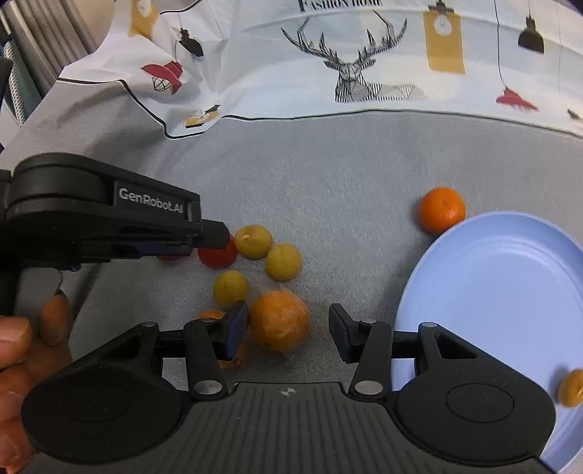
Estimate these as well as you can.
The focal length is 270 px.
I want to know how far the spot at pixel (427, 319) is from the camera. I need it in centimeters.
about 15.6 centimeters

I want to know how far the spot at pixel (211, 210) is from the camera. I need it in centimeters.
about 25.8 centimeters

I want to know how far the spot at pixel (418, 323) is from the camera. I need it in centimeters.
about 15.4 centimeters

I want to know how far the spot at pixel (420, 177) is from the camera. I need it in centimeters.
about 22.4 centimeters

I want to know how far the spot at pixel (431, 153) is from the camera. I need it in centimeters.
about 23.6 centimeters

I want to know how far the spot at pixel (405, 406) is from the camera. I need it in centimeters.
about 4.9 centimeters

